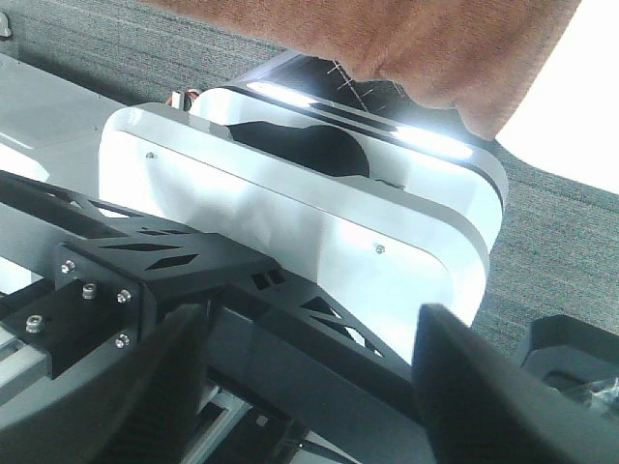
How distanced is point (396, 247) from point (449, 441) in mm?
369

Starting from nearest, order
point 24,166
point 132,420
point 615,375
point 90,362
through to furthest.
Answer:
point 132,420
point 615,375
point 90,362
point 24,166

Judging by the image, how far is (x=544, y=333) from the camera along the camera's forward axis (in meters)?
0.22

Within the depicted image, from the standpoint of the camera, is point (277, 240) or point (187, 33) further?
point (187, 33)

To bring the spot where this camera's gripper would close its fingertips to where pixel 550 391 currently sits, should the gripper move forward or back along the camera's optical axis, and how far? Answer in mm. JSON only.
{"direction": "back", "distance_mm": 38}

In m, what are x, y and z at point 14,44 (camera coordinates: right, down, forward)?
(-0.865, -0.500, 1.430)

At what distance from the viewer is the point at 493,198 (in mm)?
575

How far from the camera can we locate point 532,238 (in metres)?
0.94

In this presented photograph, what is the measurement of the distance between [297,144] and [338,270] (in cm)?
17.0

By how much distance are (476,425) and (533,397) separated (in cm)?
1.2

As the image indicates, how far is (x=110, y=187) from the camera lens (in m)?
0.61

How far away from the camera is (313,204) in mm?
497

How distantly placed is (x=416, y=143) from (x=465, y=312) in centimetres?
24.2

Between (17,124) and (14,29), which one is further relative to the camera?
(14,29)

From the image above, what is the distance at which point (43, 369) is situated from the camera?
266 millimetres

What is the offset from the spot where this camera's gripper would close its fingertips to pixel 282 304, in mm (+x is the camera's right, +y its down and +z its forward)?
(-21, 39, 260)

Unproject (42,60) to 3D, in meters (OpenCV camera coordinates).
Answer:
(-0.771, -0.448, 1.410)

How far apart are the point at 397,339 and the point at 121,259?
289 millimetres

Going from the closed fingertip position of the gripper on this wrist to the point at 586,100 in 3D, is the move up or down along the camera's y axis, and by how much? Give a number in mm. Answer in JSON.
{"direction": "up", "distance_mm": 73}

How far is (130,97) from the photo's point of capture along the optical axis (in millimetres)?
1332

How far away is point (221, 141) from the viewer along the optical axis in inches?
21.46

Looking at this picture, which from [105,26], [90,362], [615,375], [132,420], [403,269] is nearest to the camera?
[132,420]

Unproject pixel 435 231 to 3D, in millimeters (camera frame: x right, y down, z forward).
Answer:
(119, 15, 456)

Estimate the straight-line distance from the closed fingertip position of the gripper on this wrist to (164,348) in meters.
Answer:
0.04

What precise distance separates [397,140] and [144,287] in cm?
40.2

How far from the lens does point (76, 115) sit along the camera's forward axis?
42.83 inches

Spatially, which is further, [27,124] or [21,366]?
[27,124]
